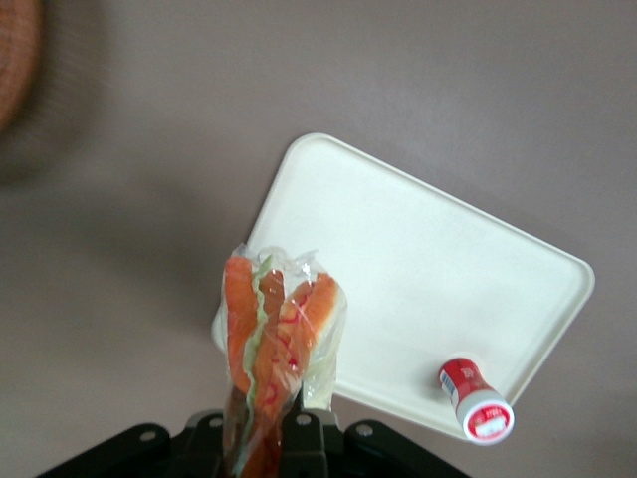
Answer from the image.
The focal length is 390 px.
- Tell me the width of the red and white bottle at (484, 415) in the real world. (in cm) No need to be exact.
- Approx. 5 cm.
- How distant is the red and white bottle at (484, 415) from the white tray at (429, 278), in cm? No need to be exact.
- Approx. 15 cm.
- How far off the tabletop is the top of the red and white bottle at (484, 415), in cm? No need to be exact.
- Approx. 9 cm.
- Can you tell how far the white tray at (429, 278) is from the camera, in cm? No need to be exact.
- Approx. 44 cm.
